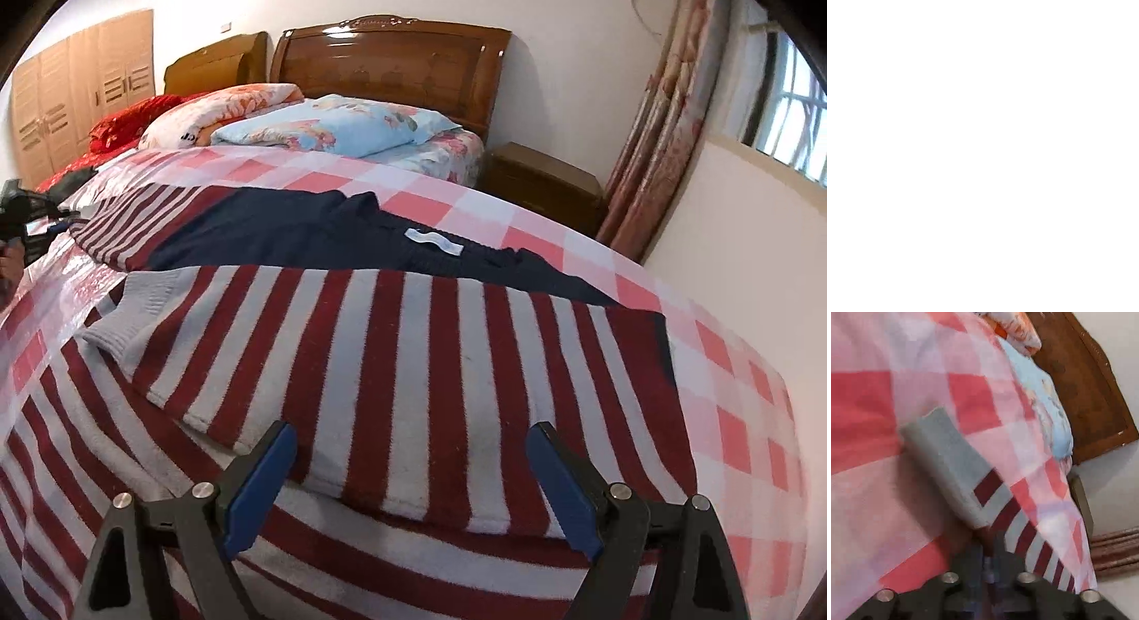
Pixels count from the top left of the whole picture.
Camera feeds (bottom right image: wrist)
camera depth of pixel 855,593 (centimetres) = 6
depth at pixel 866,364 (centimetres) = 9
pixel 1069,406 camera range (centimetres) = 139
